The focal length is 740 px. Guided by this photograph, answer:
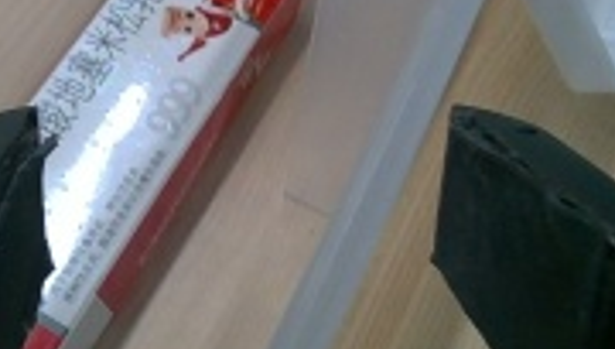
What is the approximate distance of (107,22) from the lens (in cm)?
17.8

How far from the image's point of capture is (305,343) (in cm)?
17.9

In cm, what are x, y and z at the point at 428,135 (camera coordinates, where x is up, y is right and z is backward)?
(1.1, 3.2, -21.1)

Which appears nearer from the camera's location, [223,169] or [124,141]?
[124,141]

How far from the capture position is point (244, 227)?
0.19 metres

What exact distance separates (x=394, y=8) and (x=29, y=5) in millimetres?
111

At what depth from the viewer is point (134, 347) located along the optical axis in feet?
0.57

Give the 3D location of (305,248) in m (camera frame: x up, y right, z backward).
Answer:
(-0.018, -0.001, -0.190)

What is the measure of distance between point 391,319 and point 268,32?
7.7 cm

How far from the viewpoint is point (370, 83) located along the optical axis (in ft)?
0.70

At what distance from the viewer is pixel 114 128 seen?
16.7 centimetres

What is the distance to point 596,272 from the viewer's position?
0.08 meters

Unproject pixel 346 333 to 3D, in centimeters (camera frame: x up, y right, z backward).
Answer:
(-3.7, 0.8, -18.2)

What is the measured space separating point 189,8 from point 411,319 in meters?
0.09

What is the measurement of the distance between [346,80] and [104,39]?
0.235 ft

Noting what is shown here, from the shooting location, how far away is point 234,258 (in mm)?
186

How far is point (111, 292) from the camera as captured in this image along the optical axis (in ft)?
0.52

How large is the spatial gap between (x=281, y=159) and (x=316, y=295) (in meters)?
0.04
